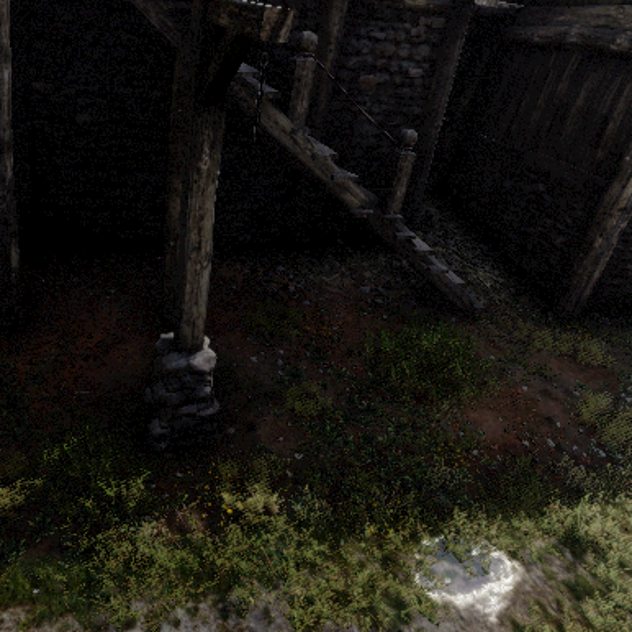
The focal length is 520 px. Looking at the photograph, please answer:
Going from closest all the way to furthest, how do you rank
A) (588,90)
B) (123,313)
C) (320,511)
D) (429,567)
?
(429,567) < (320,511) < (123,313) < (588,90)

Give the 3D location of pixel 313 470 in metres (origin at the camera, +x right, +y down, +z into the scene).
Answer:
(-0.08, 1.80, 6.36)

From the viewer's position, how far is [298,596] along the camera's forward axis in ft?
16.1

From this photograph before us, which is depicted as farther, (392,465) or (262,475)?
(392,465)

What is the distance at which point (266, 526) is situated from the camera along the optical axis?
18.3ft

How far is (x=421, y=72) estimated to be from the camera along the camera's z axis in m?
9.73

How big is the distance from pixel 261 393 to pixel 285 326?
1.59 m

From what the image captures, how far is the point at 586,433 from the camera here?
8260mm

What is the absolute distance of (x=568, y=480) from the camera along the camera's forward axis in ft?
23.3

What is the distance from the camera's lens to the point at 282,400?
7.34 m

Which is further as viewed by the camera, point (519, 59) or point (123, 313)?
point (519, 59)

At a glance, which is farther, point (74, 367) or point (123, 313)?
point (123, 313)

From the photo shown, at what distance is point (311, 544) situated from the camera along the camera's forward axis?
18.0 ft

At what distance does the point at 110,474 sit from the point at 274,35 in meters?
4.51

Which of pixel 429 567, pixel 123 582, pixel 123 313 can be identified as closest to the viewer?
pixel 123 582

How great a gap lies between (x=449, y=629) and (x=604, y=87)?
9.82 meters

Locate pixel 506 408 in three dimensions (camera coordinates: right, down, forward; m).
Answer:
(2.76, 1.34, 8.30)

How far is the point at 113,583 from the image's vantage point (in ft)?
15.1

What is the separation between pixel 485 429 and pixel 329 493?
2.77 meters

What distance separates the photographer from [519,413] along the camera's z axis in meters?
8.31

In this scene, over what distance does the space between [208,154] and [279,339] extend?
170 inches

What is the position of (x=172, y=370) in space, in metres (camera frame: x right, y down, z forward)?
(-1.56, 0.58, 5.53)

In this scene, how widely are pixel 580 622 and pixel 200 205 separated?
17.4ft
